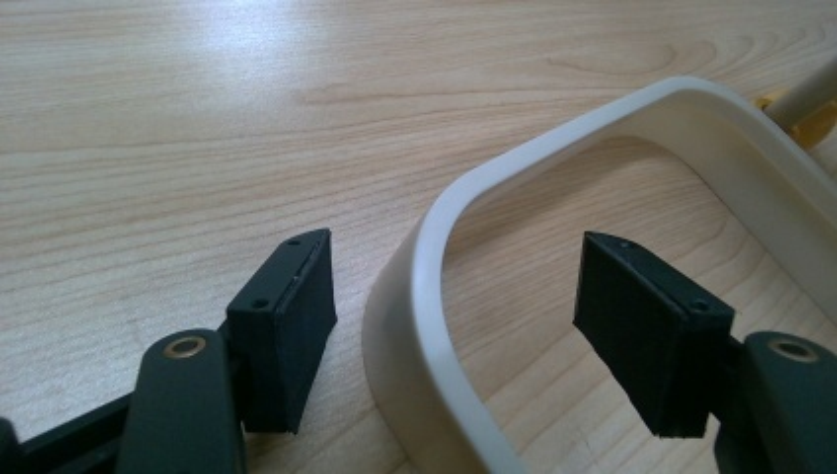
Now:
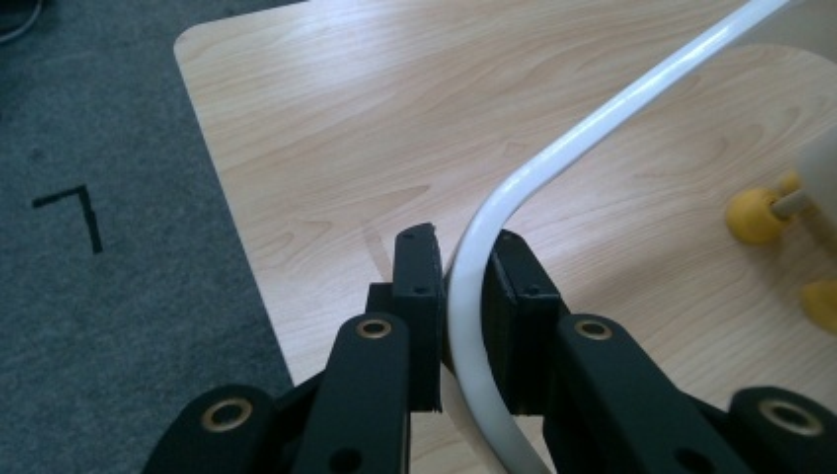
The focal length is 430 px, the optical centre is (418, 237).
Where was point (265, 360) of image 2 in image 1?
hidden
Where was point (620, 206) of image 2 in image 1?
[523, 96]
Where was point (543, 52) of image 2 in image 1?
out of view
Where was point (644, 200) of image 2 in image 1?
[562, 96]
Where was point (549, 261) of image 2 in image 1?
[375, 160]
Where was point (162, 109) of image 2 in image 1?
out of view
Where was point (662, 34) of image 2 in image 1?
out of view
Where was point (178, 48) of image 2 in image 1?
out of view
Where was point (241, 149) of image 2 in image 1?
out of view
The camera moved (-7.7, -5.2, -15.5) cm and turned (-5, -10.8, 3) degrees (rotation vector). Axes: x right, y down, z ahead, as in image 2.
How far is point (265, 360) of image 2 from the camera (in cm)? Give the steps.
Match in image 1: hidden, so can't triangulate
Depth by eye ≈ 80.2 cm
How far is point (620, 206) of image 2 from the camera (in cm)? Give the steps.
Match in image 1: (523, 96)
Lens distortion: small
Corrected for the turn = (523, 96) rotated by (5, 10.8, -3) degrees = (610, 34)
Shift in y = 34 - 206 = -172 px
Pixels from centre = 34 - 237 = -203 px
Depth = (focal length · move down - pixels from centre · move ahead) / shift = (430 · (-5.2) - (-203) · (-15.5)) / (-172) = (-2236 - 3146.5) / (-172) = -5382.5 / (-172) = 31.3 cm
